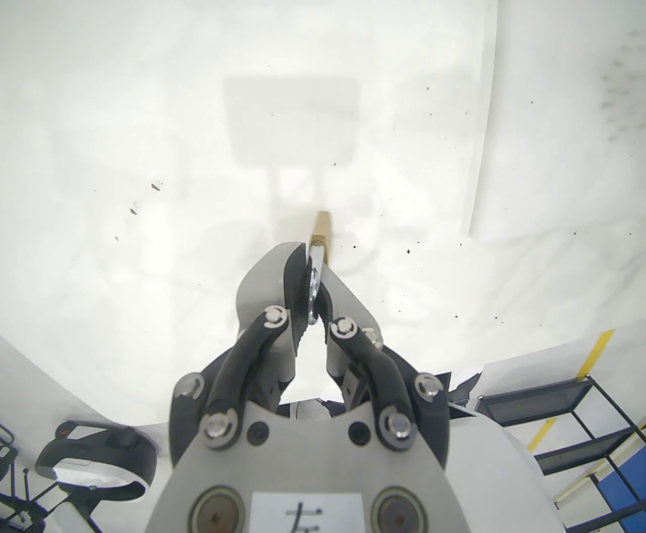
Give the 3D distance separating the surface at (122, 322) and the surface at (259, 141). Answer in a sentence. The estimated distance from the surface at (259, 141) to the surface at (122, 322) is 0.186m.
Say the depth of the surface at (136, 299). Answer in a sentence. The surface at (136, 299) has a depth from the camera of 0.182m.
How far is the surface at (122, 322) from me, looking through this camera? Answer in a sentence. The distance from the camera to the surface at (122, 322) is 0.195m.
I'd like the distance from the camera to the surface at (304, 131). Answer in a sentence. From the lens, the surface at (304, 131) is about 0.127m away.
